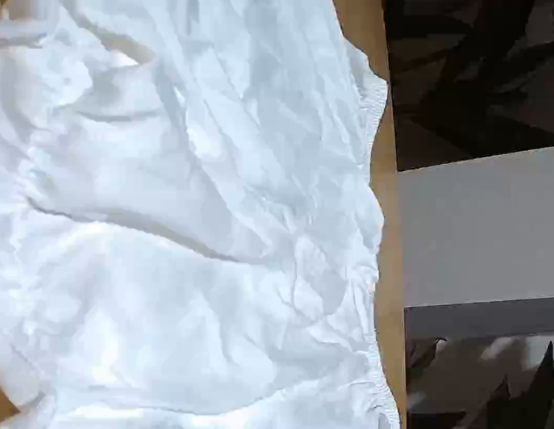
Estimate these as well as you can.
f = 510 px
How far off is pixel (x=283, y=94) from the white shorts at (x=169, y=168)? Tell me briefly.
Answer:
The distance is about 14.6 cm.
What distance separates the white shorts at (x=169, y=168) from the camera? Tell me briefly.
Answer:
Maybe 13.8 cm.
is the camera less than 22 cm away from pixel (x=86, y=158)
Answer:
yes
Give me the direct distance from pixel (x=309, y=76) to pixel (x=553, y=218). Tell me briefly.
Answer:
Approximately 53.3 cm.
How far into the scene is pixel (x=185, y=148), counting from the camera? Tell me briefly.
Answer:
14.7 cm, roughly.
